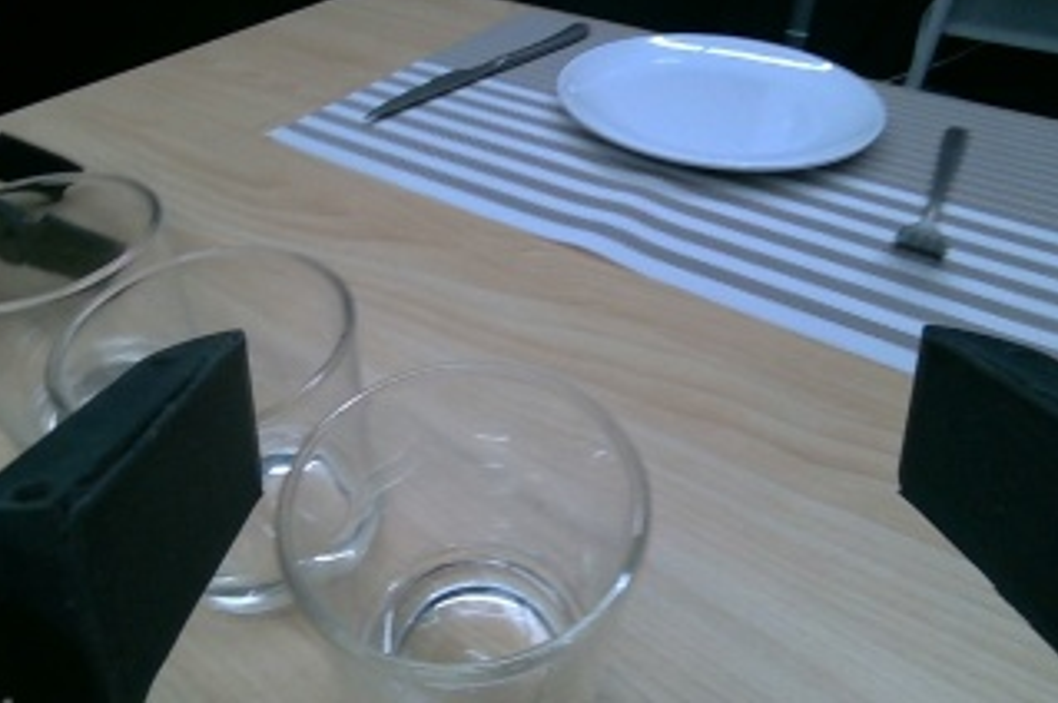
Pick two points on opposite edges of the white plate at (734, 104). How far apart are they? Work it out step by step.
Real span: about 19.9 cm
Edges: (557, 88), (884, 118)
Span in the image = sqrt((884 - 557)^2 + (118 - 88)^2) = 328 px
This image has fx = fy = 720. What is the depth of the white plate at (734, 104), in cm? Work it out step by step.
Distance from the camera = focal length * real span / span in the image = 720 * 19.9 / 328 = 43.7 cm
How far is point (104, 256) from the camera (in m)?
0.250
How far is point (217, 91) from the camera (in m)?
0.499
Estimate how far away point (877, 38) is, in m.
2.072
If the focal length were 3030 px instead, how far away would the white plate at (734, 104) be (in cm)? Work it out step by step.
Distance from the camera = focal length * real span / span in the image = 3030 * 19.9 / 328 = 183.8 cm
